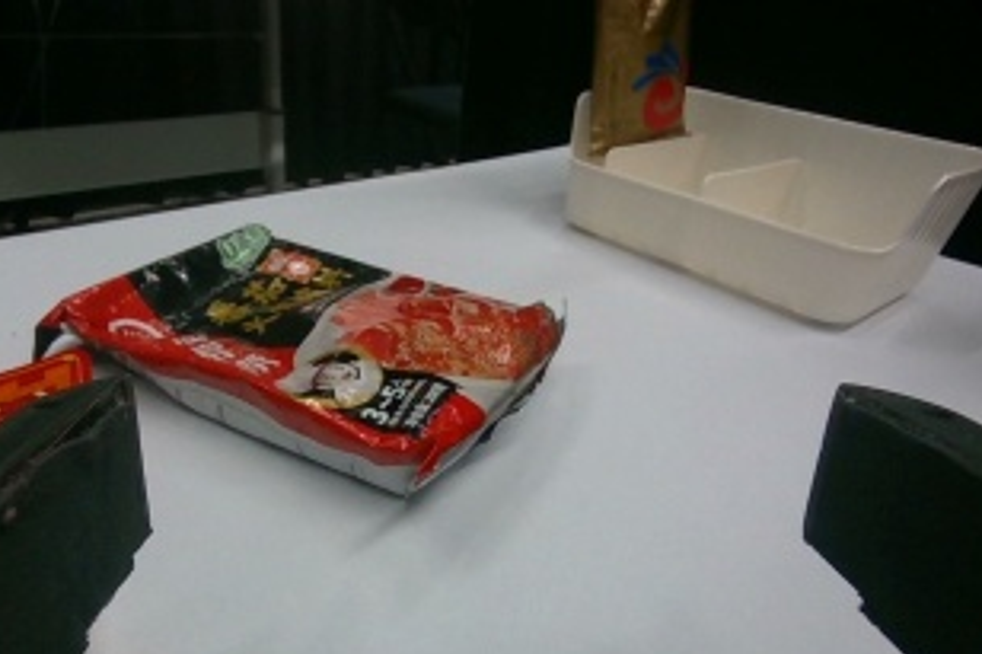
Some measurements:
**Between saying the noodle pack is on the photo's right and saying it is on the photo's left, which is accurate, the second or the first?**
the second

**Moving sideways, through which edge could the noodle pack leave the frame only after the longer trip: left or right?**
right

